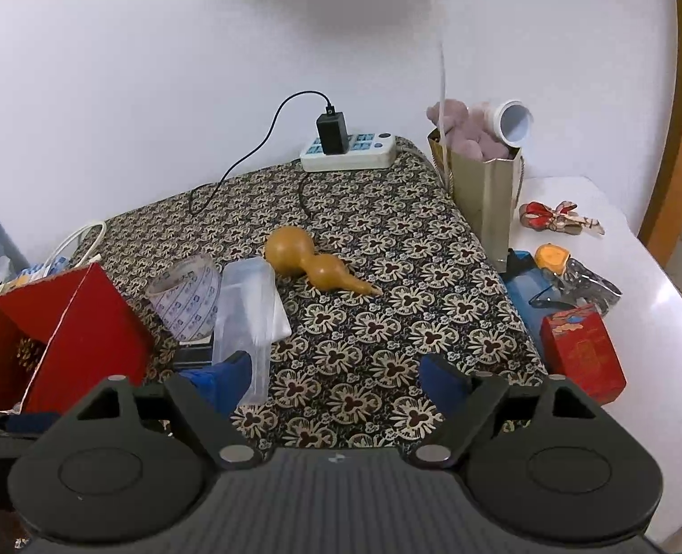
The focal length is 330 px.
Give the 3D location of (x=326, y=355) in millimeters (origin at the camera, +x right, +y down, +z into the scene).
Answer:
(-13, 73, 305)

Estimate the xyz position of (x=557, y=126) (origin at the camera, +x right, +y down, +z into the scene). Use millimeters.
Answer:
(518, -357, 615)

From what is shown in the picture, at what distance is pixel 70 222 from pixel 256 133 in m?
0.557

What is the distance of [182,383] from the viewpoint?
8.0cm

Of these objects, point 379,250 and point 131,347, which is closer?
point 131,347

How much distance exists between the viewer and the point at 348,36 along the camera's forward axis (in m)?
0.487

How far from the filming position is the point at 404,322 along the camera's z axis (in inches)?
12.48

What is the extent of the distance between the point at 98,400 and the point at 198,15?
642 mm

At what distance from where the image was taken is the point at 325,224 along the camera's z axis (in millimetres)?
459

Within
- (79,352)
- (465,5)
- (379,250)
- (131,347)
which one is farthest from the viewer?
(465,5)

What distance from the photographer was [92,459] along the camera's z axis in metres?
0.044

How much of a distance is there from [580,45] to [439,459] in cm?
88.5

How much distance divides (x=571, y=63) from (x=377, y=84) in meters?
0.482

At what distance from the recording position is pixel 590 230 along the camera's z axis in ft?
1.698

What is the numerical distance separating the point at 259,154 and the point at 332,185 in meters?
0.199

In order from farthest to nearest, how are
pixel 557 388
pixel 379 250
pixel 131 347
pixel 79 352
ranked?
pixel 379 250 → pixel 131 347 → pixel 79 352 → pixel 557 388

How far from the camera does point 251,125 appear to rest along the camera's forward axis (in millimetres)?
583

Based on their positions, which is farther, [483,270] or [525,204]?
[525,204]

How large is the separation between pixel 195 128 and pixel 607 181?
42.58 inches

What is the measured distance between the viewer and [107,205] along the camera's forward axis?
25.29 inches

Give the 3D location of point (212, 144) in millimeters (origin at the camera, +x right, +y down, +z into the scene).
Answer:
(-256, -264, 598)

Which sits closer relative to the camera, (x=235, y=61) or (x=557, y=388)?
(x=557, y=388)

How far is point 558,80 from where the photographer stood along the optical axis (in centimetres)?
54.1
